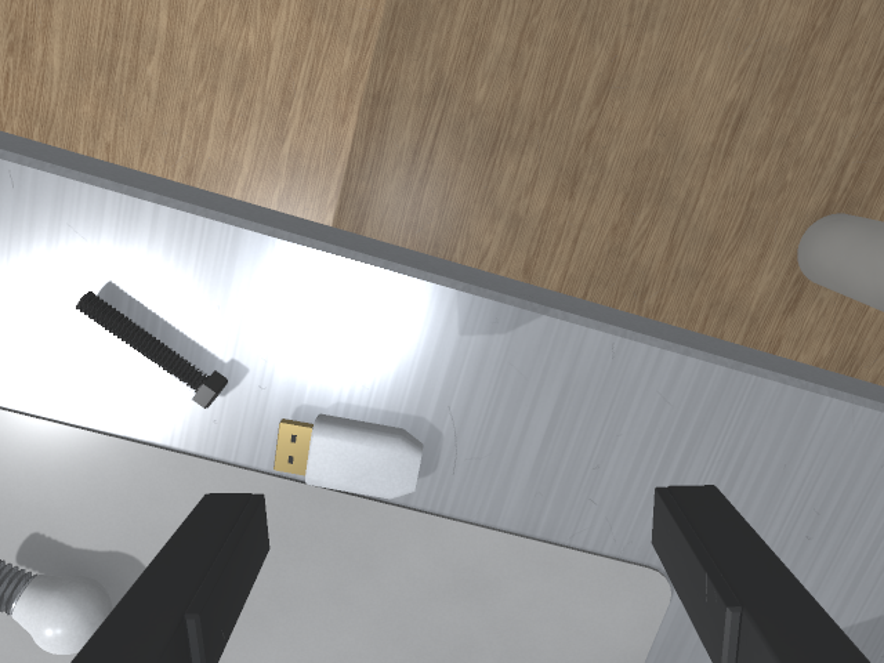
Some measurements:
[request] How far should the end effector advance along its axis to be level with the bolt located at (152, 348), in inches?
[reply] 2 inches.
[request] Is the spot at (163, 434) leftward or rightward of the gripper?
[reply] Left.
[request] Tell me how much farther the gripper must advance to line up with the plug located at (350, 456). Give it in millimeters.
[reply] 53 millimeters.
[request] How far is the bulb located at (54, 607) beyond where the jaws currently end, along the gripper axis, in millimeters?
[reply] 46 millimeters.
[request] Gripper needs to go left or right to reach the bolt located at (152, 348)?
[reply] Left.
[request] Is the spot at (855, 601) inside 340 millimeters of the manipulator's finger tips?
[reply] Yes.
